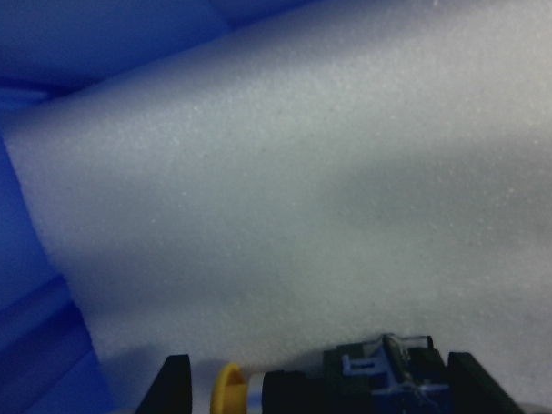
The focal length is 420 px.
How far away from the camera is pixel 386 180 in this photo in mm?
145

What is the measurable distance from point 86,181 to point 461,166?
132mm

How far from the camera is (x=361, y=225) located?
0.487ft

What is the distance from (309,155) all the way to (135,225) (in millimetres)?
69

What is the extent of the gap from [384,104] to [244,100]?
0.154ft

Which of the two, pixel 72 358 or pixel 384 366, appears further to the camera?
pixel 72 358

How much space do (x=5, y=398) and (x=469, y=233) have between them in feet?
0.52

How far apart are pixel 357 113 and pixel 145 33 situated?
0.07 metres

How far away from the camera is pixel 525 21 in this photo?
5.17 inches

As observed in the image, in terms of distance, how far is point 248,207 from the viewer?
15.1 centimetres

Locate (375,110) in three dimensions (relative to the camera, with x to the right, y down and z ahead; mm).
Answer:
(33, -32, 141)

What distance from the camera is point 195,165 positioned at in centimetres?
15.0

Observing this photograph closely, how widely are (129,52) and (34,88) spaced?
0.04 metres

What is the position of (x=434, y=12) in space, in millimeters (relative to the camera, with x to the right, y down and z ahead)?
(50, -62, 133)

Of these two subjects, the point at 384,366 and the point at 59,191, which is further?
the point at 59,191

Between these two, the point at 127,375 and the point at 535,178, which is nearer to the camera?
the point at 535,178

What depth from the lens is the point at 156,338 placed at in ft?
0.54

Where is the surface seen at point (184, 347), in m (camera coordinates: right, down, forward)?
(-0.036, 0.055, 0.165)

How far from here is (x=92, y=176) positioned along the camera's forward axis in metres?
0.15

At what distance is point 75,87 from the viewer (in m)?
0.16

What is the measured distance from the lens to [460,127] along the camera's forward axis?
139 mm
